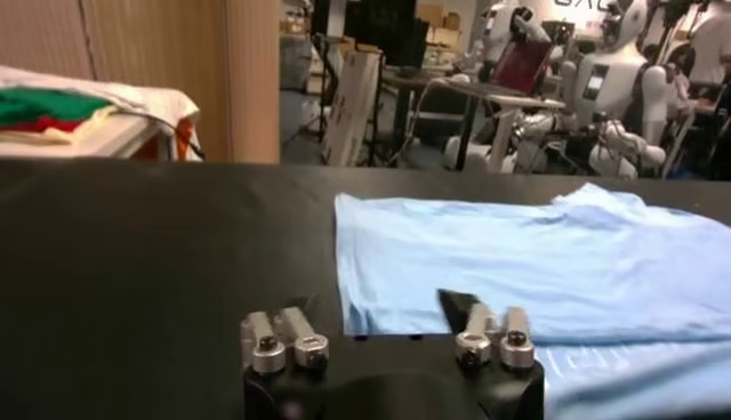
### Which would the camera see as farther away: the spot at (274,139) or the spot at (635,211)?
spot at (274,139)

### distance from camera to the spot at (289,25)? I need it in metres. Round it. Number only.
5.36

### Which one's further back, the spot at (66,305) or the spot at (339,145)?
spot at (339,145)

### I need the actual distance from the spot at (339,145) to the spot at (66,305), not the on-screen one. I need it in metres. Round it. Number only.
2.52

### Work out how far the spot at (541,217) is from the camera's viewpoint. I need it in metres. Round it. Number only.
0.47

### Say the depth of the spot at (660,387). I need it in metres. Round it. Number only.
0.24

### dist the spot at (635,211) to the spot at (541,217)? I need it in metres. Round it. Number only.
0.17

